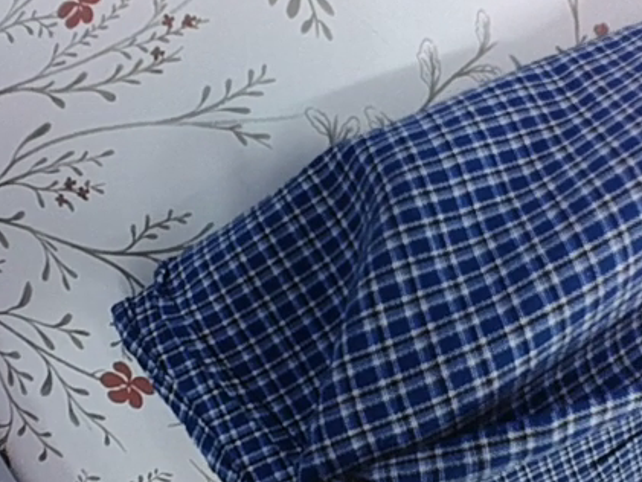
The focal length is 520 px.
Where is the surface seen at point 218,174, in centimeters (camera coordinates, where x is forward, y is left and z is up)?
(15.1, 3.0, 2.0)

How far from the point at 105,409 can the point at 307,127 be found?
0.121 meters

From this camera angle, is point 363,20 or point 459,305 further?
point 363,20

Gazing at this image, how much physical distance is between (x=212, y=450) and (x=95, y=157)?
0.097 meters

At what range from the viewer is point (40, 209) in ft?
0.509

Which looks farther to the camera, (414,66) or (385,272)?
(414,66)

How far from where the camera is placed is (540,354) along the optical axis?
4.39 inches

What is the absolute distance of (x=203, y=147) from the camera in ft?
0.490

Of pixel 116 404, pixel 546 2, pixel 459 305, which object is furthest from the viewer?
pixel 116 404

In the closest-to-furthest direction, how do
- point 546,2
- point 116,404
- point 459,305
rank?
point 459,305 → point 546,2 → point 116,404

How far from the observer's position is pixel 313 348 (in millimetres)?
144

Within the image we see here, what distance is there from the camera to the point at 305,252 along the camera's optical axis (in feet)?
0.473

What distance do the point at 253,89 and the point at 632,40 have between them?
11.3 centimetres

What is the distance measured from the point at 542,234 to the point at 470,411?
0.044 m

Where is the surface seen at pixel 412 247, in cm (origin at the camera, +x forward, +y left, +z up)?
(11.8, -2.1, -0.2)

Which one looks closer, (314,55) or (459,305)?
(459,305)

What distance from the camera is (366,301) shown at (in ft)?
0.389

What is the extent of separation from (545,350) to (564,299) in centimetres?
1.3

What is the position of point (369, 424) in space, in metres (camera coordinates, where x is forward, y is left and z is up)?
(0.112, -0.011, -0.041)

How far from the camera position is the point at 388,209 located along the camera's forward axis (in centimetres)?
12.2

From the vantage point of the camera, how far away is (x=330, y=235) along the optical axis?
5.59 inches

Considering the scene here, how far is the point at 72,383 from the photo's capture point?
0.552 ft

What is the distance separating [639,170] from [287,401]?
4.46 inches
